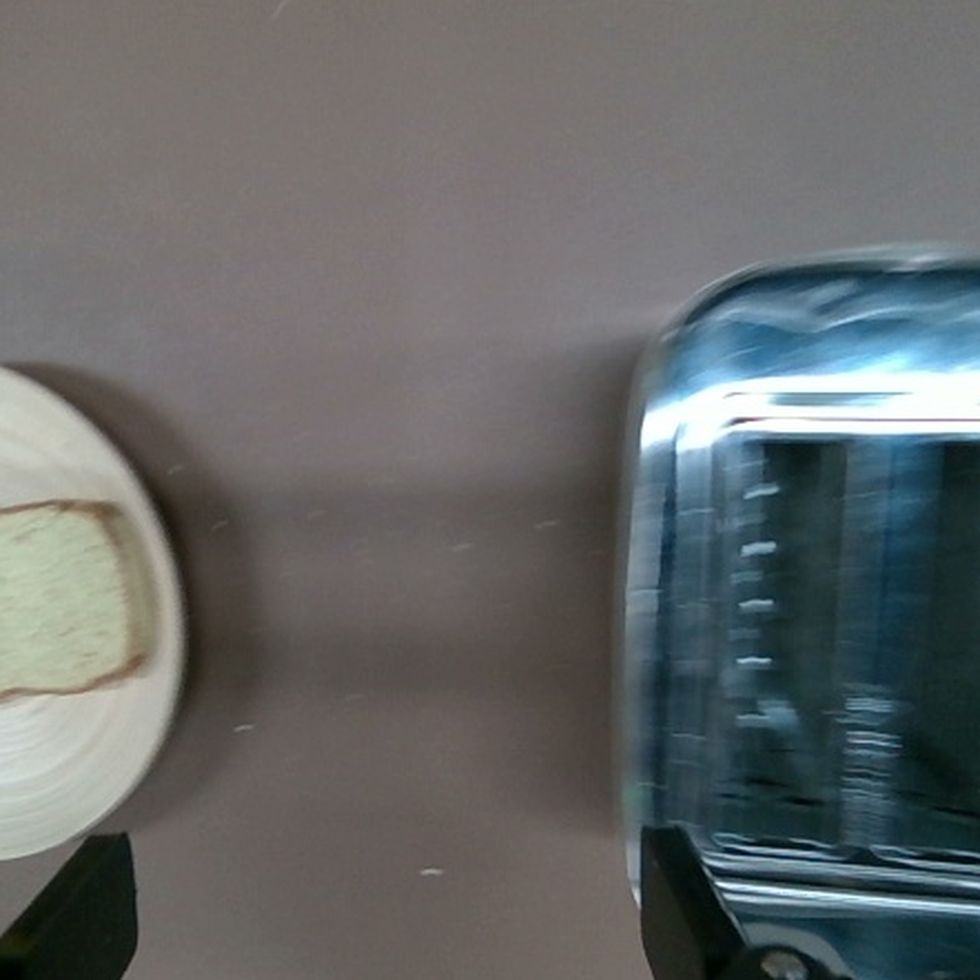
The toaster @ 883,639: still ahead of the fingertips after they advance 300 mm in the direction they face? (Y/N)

N

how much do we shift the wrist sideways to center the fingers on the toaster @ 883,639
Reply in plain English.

The side offset from the fingertips to the toaster @ 883,639 works out to 15.4 cm to the right.

